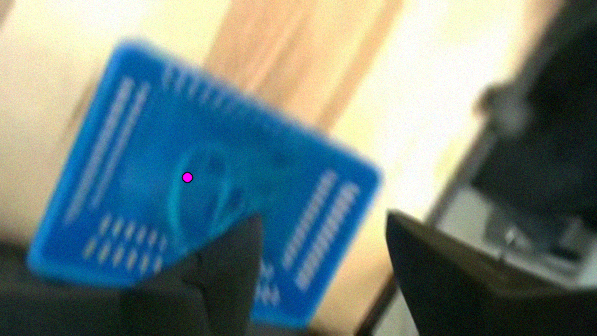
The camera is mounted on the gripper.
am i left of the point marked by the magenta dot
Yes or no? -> no
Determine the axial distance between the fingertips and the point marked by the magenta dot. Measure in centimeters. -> 9.0
